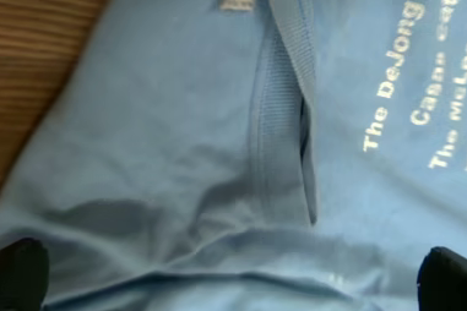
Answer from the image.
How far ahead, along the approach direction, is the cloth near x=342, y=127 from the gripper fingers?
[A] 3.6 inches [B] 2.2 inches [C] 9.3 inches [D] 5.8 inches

[A]

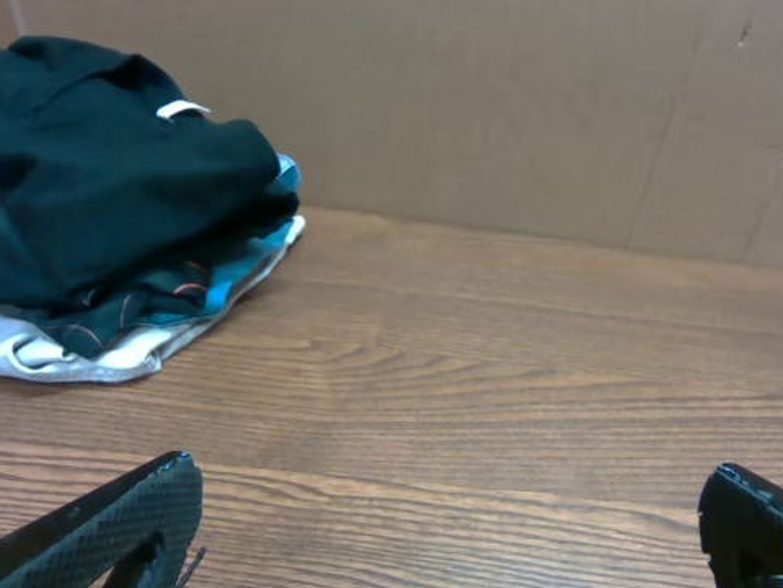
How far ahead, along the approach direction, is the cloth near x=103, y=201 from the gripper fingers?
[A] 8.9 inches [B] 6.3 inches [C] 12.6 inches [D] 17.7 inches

[A]

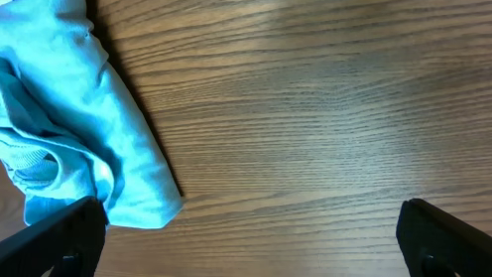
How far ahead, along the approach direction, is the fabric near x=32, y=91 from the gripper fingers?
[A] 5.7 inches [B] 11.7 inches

[A]

